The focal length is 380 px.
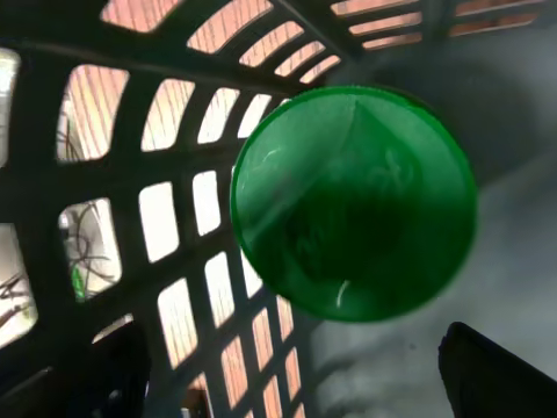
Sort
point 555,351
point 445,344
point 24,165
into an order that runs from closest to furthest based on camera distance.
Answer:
point 24,165 → point 445,344 → point 555,351

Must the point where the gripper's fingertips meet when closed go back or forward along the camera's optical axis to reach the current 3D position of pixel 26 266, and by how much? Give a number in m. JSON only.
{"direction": "back", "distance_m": 0.021}

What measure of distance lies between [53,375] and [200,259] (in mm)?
61

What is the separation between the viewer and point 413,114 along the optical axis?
0.086 meters

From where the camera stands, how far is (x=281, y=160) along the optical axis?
100 mm

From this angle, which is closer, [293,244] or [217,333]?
[293,244]

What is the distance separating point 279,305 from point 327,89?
0.377 ft

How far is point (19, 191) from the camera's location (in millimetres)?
71

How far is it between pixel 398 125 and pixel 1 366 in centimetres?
9.6

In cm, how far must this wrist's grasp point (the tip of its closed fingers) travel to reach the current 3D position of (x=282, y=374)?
10.1

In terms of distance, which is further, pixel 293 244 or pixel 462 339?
pixel 293 244

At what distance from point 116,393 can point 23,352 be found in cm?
2.1

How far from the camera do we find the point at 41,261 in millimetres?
77

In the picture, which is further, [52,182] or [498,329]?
[498,329]

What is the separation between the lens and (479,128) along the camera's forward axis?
155 mm

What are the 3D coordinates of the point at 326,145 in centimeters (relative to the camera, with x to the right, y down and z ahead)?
(1.2, -1.6, 9.6)

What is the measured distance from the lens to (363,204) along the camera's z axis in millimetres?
97

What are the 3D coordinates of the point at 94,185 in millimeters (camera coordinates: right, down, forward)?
(-42, -5, 87)

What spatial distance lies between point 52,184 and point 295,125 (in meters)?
0.056

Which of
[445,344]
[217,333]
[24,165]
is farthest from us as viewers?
[217,333]

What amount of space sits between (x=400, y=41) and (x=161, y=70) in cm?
10.4

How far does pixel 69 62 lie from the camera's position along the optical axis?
0.236ft

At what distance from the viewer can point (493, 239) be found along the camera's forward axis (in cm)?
16.3

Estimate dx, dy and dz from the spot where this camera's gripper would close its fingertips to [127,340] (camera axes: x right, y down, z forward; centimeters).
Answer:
(-3.7, -0.3, -0.7)

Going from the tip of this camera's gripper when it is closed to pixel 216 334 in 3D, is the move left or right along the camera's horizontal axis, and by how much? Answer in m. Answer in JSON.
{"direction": "left", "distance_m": 0.024}

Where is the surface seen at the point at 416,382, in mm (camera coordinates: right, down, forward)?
(72, 91, 194)

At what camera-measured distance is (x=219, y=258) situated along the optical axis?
0.136 m
